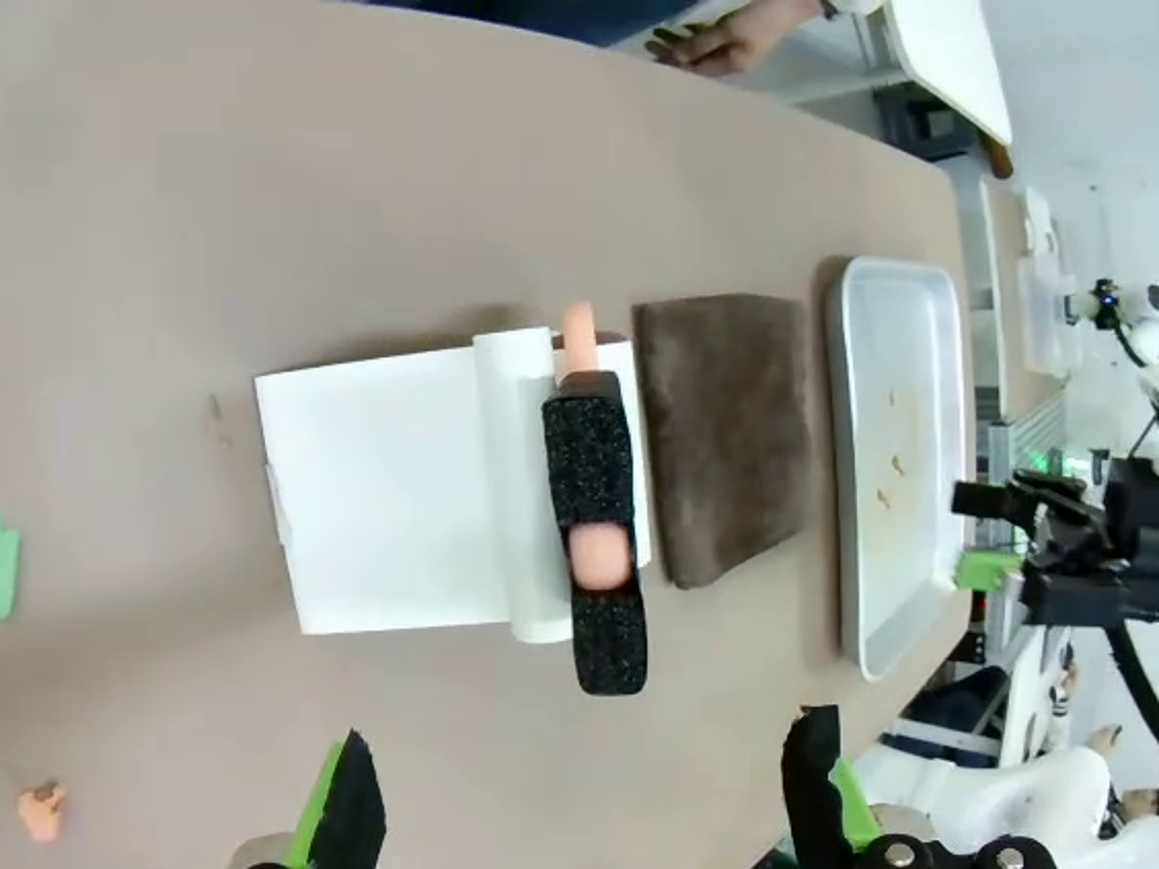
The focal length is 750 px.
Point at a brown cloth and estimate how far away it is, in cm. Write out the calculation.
Pixel: (724, 358)
Opposite edges: (718, 296), (741, 562)
Apparent size = sqrt((741 - 718)**2 + (562 - 296)**2) = 267 px
True size ~ 16.8 cm
Depth = focal length * true size / apparent size = 750 * 16.8 / 267 = 47.2 cm
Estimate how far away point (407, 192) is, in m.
0.30
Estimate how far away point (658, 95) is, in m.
0.40
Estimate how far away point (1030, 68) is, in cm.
235.6
